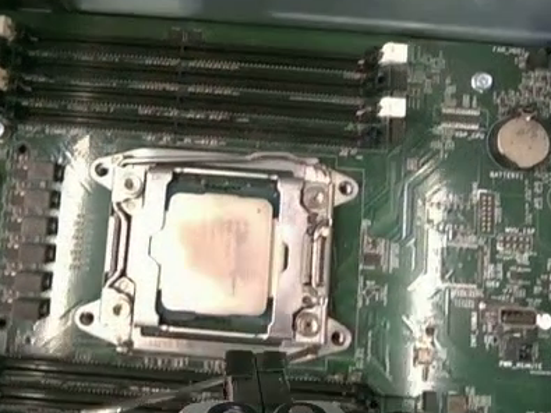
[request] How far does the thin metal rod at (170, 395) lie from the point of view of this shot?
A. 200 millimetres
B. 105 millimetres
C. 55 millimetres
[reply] A.
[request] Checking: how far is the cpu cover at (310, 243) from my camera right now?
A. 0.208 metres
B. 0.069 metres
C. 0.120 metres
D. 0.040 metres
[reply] A.
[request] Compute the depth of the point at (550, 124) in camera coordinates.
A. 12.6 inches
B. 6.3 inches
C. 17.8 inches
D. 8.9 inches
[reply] D.
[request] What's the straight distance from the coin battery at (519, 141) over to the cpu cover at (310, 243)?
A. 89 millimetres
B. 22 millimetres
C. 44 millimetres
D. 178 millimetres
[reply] A.
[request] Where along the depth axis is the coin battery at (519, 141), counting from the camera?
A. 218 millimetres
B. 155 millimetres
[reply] A.
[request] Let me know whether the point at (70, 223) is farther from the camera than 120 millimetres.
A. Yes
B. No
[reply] A.
